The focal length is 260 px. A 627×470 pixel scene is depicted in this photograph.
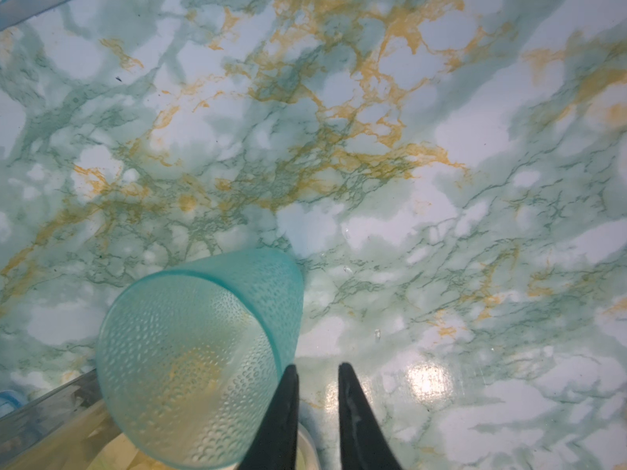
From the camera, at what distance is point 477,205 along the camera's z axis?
7.55 inches

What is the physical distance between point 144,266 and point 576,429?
14.39 inches

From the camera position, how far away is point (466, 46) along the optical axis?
0.594ft

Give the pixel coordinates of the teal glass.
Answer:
[189, 367]

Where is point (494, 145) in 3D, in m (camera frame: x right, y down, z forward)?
(0.130, -0.060, 0.186)

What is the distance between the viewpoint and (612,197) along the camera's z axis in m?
0.18

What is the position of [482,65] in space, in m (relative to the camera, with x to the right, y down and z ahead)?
(0.119, -0.112, 0.181)

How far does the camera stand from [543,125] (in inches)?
7.09

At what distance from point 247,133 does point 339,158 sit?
75 mm

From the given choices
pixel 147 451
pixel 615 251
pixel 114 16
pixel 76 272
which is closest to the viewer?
pixel 147 451

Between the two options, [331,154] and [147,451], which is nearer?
[147,451]

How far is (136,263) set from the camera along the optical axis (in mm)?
233

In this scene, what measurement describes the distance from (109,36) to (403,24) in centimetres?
23.3

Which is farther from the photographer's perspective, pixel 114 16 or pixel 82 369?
pixel 82 369

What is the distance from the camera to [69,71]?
221 mm

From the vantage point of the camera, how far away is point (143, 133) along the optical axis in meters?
0.22

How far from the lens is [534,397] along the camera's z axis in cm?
20.2

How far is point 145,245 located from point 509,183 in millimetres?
292
